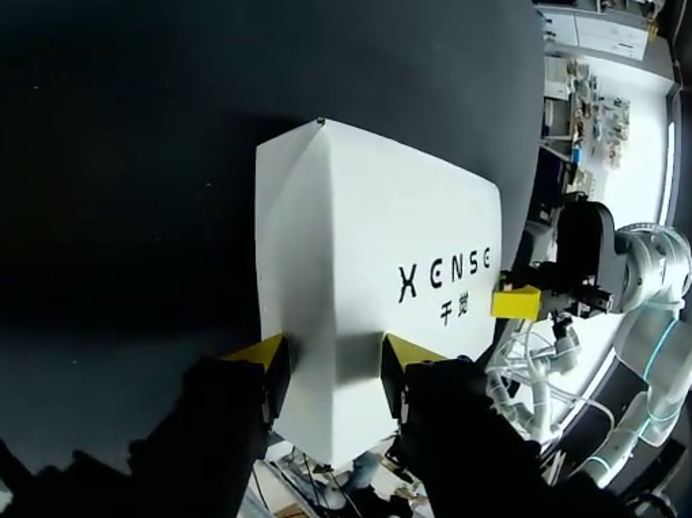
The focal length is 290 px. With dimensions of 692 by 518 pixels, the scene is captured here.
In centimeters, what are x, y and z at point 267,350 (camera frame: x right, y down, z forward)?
(-2.8, 3.3, 9.8)

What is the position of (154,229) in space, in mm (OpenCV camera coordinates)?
(-73, -10, 91)

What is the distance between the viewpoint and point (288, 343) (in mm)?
112

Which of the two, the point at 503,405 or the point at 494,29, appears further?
the point at 503,405

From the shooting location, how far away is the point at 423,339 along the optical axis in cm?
14.0

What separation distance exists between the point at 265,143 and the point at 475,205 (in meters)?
0.138

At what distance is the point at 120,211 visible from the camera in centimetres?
7.9

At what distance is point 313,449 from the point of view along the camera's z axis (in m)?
0.112

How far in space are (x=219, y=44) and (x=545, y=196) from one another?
4.167 m

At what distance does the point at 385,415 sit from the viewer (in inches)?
4.96

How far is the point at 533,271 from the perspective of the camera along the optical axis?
0.859 ft

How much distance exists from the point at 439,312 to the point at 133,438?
7.54 inches

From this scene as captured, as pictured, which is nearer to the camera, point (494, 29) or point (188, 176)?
point (188, 176)

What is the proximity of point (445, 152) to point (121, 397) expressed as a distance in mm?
277

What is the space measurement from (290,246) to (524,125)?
0.486 meters

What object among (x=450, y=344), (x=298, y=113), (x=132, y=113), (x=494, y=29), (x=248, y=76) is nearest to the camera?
(x=132, y=113)

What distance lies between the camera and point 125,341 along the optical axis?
9.4cm

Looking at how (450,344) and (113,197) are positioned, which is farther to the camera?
(450,344)

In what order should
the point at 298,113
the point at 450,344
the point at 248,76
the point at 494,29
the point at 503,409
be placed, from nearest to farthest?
the point at 248,76, the point at 298,113, the point at 450,344, the point at 494,29, the point at 503,409

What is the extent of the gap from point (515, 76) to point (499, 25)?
3.81 inches

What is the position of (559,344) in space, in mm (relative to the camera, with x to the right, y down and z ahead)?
(1029, 439, 1064)

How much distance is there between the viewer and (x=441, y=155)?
212 mm

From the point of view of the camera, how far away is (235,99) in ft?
0.310
